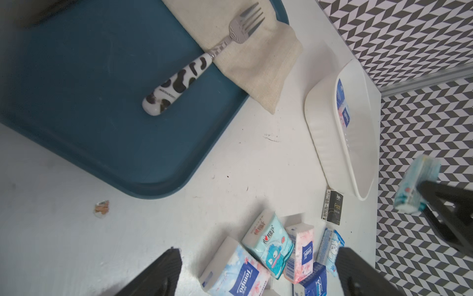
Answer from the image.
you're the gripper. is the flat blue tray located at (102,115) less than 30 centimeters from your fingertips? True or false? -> true
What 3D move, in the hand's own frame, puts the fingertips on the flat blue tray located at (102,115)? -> 11.5 centimeters left, 5.6 centimeters up, 6.8 centimeters forward
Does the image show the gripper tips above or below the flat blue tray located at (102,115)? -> below
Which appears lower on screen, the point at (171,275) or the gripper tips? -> the point at (171,275)
